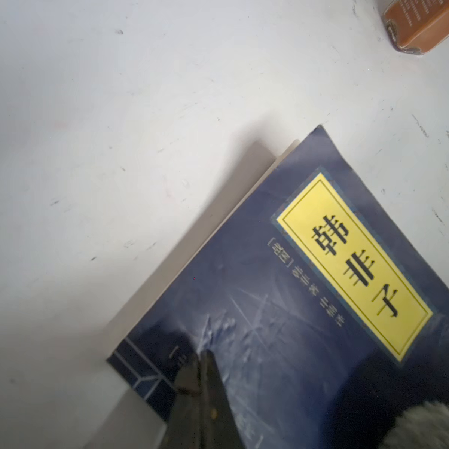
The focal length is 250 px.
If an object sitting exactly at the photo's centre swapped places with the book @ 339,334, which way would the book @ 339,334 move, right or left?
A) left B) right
A
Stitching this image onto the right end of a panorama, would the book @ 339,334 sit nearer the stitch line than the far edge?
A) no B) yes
A
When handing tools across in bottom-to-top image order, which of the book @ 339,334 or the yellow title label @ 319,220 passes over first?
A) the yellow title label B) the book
B
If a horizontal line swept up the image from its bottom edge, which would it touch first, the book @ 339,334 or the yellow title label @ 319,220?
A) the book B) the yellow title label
A
